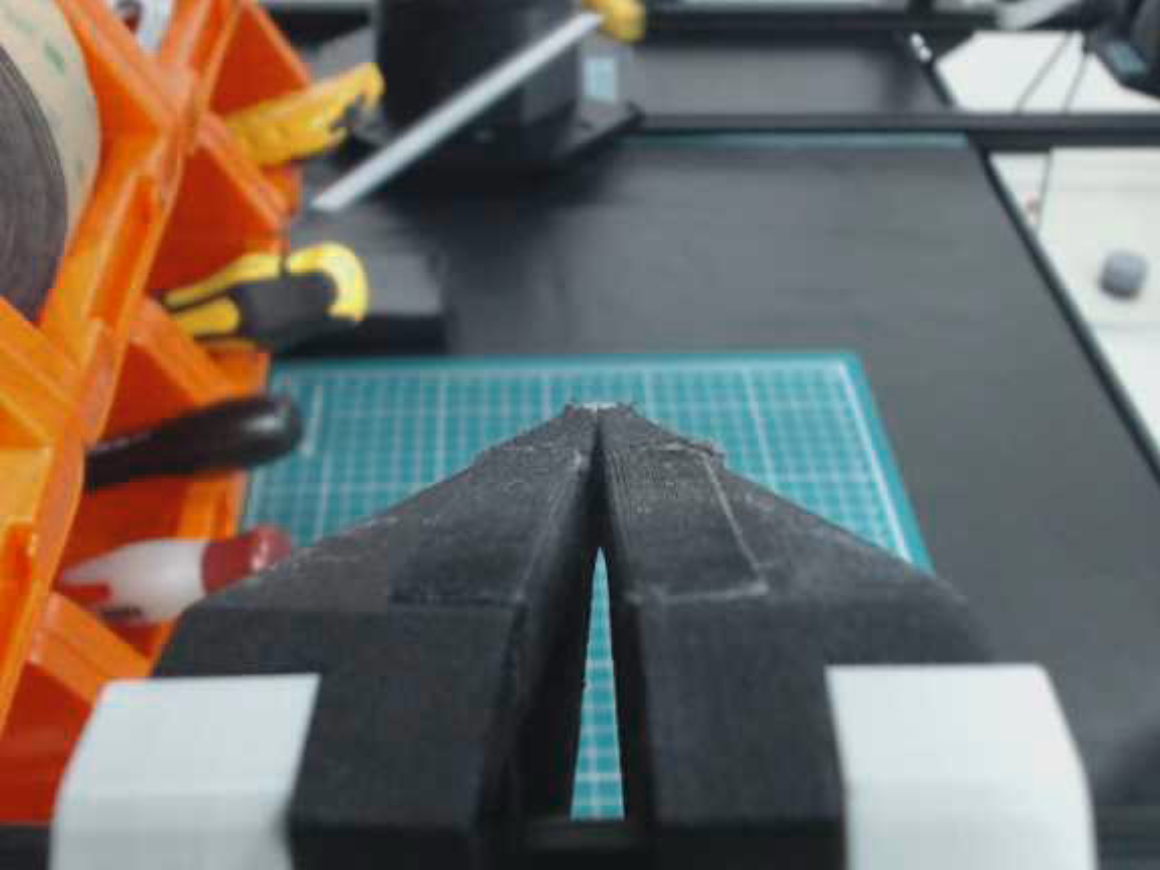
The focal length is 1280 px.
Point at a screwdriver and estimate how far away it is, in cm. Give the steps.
Position in the image: (239, 435)
Edges: (188, 413), (198, 473)
Size in the image = sqrt((198 - 188)**2 + (473 - 413)**2) = 61 px
Real size ~ 1.5 cm
Distance = focal length * real size / size in the image = 1280 * 1.5 / 61 = 31.5 cm
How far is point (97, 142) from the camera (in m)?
0.242
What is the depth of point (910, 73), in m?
0.835
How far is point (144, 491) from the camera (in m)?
0.326
